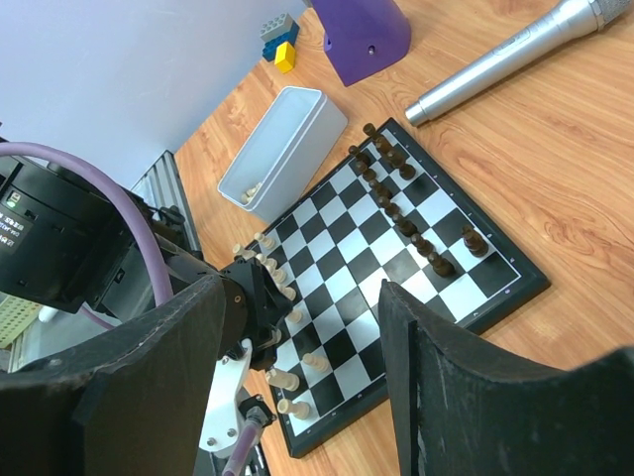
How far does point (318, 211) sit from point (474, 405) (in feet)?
1.57

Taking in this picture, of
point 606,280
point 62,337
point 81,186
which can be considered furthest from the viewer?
point 62,337

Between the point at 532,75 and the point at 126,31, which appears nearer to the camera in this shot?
the point at 532,75

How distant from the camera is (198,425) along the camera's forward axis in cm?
11.9

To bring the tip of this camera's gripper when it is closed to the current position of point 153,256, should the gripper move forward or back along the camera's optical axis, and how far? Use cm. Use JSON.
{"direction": "forward", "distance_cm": 4.9}

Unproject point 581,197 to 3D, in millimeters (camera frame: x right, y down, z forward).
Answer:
(226, -34, 362)

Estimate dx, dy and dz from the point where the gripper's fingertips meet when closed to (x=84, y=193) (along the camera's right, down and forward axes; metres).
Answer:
(-0.127, -0.042, 0.092)

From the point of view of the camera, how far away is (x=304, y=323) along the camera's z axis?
46.5 centimetres

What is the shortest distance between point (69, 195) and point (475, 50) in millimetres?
477

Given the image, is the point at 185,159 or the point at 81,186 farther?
the point at 185,159

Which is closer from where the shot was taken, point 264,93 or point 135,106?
point 264,93

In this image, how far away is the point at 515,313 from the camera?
0.35 metres

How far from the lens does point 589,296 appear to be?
327mm

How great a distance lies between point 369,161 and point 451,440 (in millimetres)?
465

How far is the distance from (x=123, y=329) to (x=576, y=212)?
376 mm

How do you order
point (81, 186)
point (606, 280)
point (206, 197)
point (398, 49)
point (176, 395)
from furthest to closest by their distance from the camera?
point (206, 197)
point (398, 49)
point (606, 280)
point (81, 186)
point (176, 395)

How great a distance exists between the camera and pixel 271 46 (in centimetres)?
80.9

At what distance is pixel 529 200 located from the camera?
15.32 inches

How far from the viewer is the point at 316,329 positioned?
17.82 inches

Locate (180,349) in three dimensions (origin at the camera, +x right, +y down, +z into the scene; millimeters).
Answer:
(-33, 27, 103)

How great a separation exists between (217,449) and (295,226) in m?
0.29

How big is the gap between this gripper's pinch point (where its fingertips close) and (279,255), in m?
0.39

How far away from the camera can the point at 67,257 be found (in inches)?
9.67

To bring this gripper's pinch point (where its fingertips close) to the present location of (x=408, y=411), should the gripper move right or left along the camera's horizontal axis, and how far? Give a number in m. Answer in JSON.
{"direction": "right", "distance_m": 0.027}

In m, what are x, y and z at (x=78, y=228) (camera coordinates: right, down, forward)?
(-0.138, -0.005, 0.245)

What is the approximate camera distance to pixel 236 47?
0.85 metres

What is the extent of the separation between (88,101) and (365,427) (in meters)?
0.78
